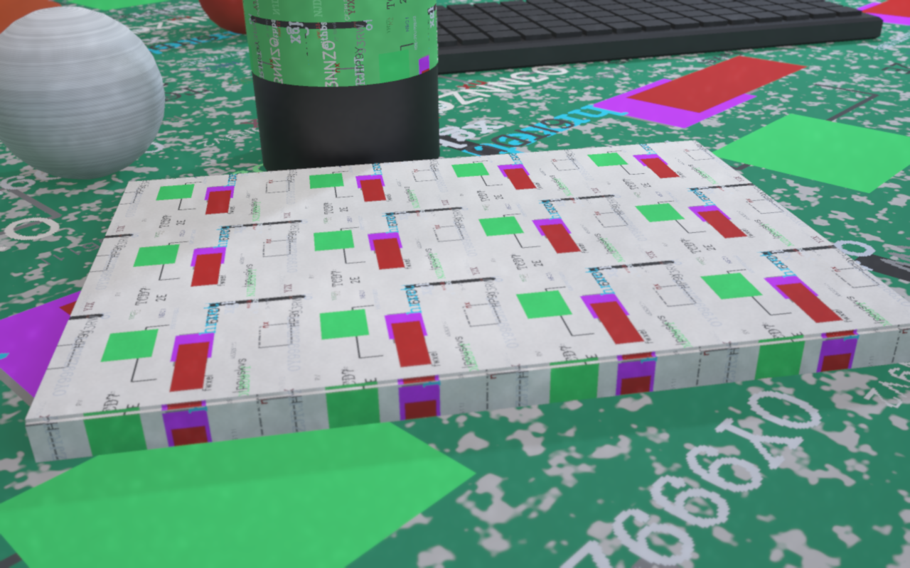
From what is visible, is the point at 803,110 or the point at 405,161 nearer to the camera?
the point at 405,161

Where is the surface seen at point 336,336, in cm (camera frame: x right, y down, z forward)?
(-3.0, 1.3, 22.5)

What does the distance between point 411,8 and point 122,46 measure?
0.110 meters

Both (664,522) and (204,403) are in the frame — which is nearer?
(664,522)

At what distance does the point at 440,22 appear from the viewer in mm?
552

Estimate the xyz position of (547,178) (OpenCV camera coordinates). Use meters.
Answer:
(0.034, -0.038, 0.322)

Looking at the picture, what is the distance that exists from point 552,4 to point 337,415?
1.505 feet

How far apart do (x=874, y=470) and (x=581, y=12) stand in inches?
17.34

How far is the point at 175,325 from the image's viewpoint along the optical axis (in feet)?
0.759

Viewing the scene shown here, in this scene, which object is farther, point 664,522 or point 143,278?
point 143,278

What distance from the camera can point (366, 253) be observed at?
0.268m

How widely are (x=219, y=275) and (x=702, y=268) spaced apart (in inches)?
5.49

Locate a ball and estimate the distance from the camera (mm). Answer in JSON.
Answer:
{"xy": [77, 93], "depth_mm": 322}

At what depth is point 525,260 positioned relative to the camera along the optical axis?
26.2cm

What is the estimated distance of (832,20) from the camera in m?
0.552

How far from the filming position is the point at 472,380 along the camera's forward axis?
0.210 metres

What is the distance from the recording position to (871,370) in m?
0.227

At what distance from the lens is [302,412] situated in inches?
8.10
